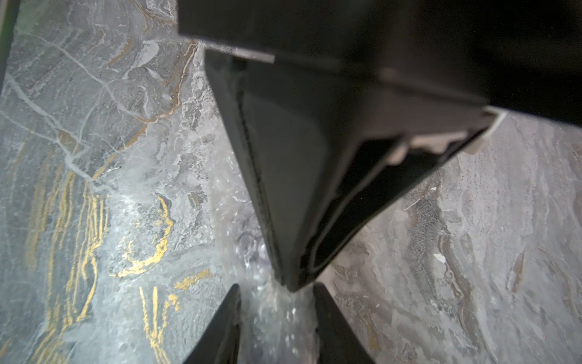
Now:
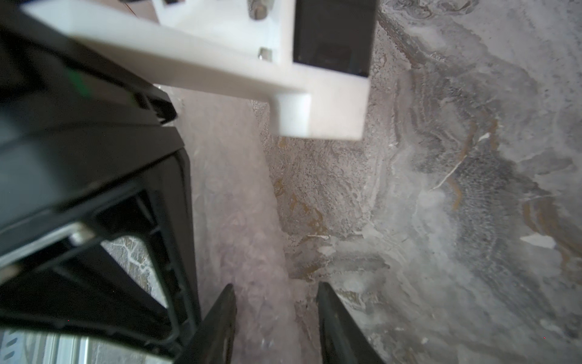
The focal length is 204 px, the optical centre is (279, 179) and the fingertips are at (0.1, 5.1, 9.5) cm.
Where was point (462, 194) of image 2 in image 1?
[416, 219]
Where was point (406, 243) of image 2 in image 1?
[381, 240]
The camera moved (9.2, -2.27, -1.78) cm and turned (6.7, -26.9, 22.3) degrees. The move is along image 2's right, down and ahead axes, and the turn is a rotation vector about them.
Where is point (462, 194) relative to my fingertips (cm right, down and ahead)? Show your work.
Match in image 1: (416, 219)
Lens distortion: small
Without the rotation = (416, 219) rotated by (-6.7, 26.9, -22.3) degrees = (667, 157)
Parallax in x = 667 − 462 = 205 px
Pixels from centre = 667 − 279 = 388 px
Depth = (focal length × move right − pixels from centre × move ahead) ÷ parallax = (204 × 9.2 − 388 × (-1.78)) ÷ 205 = (1876.8 − (-690.64)) ÷ 205 = 2567.44 ÷ 205 = 12.5 cm
Right of the camera = (x − centre x) × depth ÷ focal length = (462 − 279) × 12.5 ÷ 204 = 11.2 cm
Down from the camera = (y − centre y) × depth ÷ focal length = (194 − 179) × 12.5 ÷ 204 = 0.9 cm
From the fingertips = (right, down, depth) − fingertips = (11.2, 0.9, 12.5) − (0.1, 5.1, 9.5) = (11.1, -4.2, 3.0) cm
Between the fingers? no
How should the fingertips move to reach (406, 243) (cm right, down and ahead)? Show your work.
Match in image 1: (381, 240)
Lens distortion: small
Without the rotation = (381, 240) rotated by (-6.7, 26.9, -22.3) degrees = (600, 212)
Parallax in x = 600 − 406 = 194 px
Pixels from centre = 600 − 279 = 321 px
Depth = (focal length × move right − pixels from centre × move ahead) ÷ parallax = (204 × 9.2 − 321 × (-1.78)) ÷ 194 = (1876.8 − (-571.38)) ÷ 194 = 2448.18 ÷ 194 = 12.6 cm
Right of the camera ≈ 7.9 cm
Down from the camera ≈ 3.7 cm
From the fingertips = (right, down, depth) − fingertips = (7.9, 3.7, 12.6) − (0.1, 5.1, 9.5) = (7.8, -1.4, 3.1) cm
Between the fingers? no
